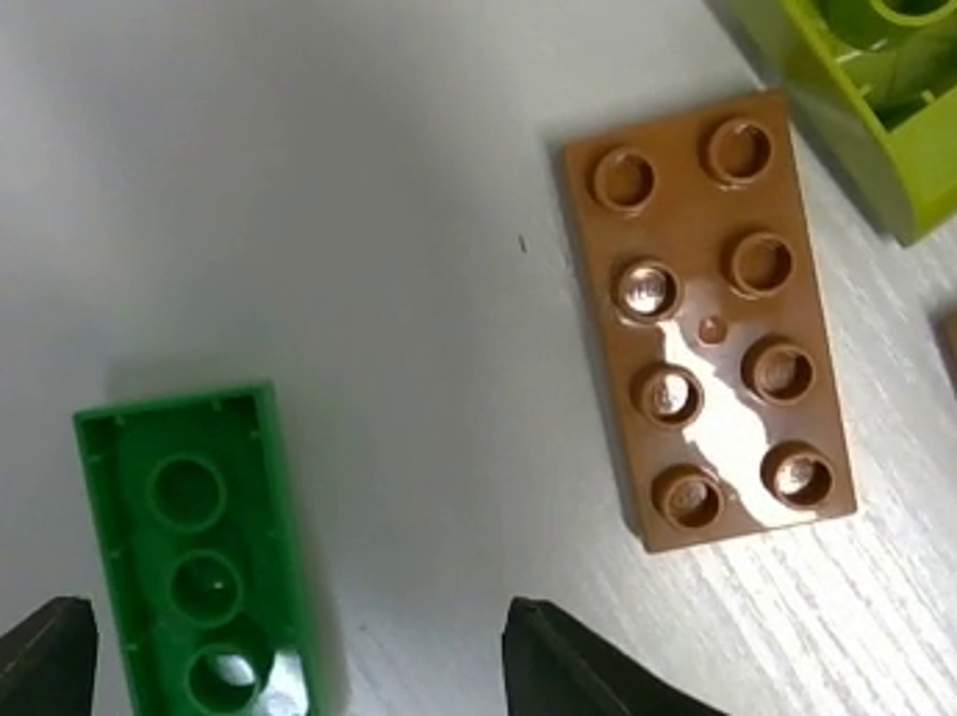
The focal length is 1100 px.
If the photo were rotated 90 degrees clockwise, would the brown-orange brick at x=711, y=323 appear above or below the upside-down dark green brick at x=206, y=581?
Below

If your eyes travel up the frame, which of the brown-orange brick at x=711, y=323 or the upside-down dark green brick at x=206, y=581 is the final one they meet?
The brown-orange brick

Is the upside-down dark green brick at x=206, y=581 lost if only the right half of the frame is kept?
Yes

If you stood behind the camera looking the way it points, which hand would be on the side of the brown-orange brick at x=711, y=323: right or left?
Right

